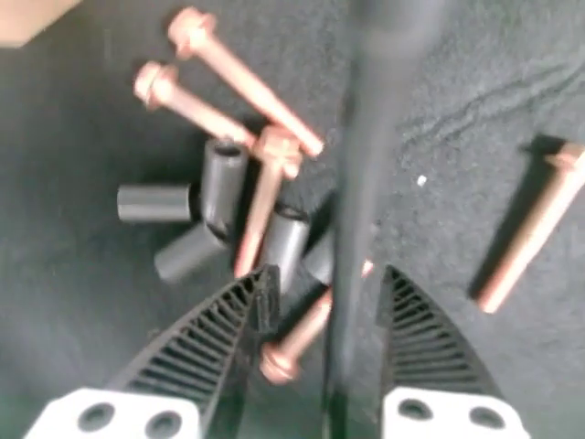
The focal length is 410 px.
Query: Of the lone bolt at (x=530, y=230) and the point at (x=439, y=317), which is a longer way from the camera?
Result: The lone bolt at (x=530, y=230)
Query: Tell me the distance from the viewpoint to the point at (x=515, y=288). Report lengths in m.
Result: 0.180m
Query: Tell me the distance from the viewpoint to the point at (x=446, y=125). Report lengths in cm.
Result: 16.7cm
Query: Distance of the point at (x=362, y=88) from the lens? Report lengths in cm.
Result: 16.8cm
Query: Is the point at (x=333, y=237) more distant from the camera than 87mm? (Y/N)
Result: Y
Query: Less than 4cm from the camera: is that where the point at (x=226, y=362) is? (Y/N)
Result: N
